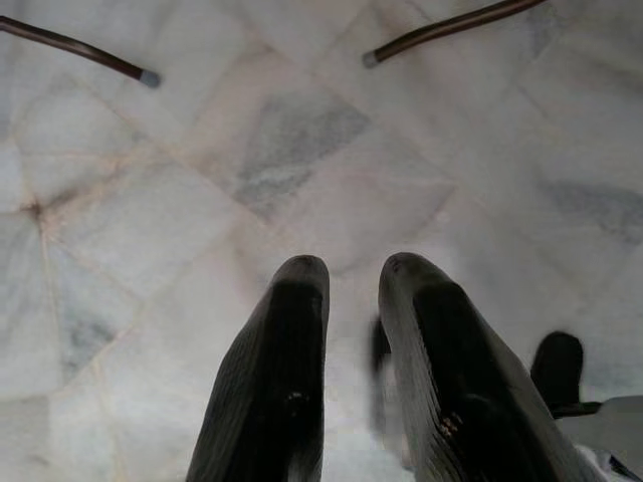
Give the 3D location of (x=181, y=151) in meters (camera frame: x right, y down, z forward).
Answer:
(-0.249, -0.155, 0.706)

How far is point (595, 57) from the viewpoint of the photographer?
2.524 feet

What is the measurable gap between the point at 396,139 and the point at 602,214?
0.360m

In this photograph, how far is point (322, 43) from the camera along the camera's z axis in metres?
0.717

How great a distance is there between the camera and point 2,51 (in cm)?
79.2

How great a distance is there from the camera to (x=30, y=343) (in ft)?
2.253

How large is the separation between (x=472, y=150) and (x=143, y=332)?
0.630m

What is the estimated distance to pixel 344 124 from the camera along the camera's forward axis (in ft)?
2.279

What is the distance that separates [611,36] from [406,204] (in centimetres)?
54.4

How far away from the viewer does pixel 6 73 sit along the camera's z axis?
0.780 meters

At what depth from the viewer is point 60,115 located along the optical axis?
0.742 meters

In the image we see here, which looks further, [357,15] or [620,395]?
[357,15]

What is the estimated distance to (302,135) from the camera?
0.696 meters

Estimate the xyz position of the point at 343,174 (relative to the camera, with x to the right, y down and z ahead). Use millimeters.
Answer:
(30, -111, 686)

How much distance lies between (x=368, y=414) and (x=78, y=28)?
0.891m

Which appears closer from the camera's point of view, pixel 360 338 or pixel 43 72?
pixel 360 338

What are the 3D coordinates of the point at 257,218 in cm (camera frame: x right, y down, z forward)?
(-11.3, -3.7, 68.7)

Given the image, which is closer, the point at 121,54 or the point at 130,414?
the point at 130,414

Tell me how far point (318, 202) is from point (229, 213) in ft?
0.500

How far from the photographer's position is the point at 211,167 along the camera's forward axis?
0.699 meters

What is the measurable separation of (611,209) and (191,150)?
0.712 metres
